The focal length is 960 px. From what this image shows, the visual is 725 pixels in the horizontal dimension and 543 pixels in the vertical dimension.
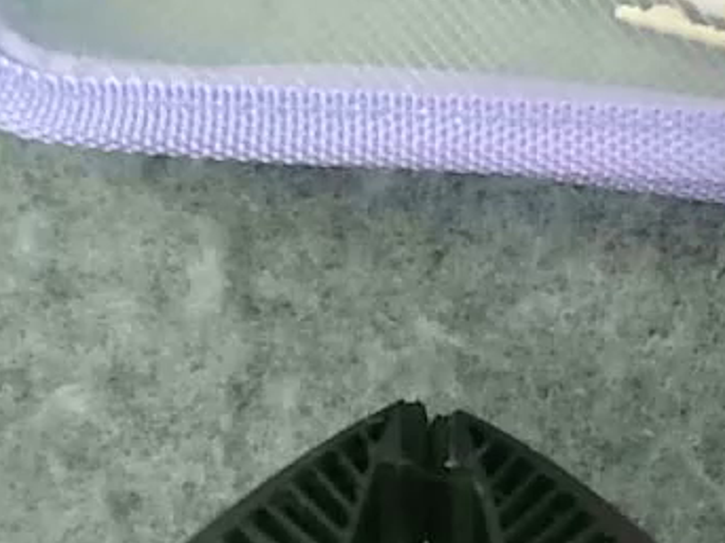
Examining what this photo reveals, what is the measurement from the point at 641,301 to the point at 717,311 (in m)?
0.011

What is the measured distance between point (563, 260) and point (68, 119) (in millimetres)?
72

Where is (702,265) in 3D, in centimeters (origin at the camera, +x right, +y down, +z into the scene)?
(5.0, -0.1, 13.7)

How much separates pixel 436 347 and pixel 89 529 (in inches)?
2.22

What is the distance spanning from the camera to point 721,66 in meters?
0.137

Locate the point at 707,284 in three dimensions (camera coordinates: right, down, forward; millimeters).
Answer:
(50, 2, 136)

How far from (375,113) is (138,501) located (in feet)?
0.216

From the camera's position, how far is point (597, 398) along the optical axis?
0.137 m

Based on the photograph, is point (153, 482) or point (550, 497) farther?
point (153, 482)

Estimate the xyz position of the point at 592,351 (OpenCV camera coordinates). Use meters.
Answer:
(0.034, 0.012, 0.138)

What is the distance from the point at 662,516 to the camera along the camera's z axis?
0.135 metres

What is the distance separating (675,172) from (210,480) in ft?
0.261

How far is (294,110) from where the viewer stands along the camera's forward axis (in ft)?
0.436

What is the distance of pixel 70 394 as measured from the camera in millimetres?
147

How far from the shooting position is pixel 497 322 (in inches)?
5.49

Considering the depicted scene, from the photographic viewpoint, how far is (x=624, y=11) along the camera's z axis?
139 millimetres

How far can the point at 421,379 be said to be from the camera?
0.140m

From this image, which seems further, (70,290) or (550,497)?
(70,290)

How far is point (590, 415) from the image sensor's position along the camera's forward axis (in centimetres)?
13.7

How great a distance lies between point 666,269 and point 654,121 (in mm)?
23
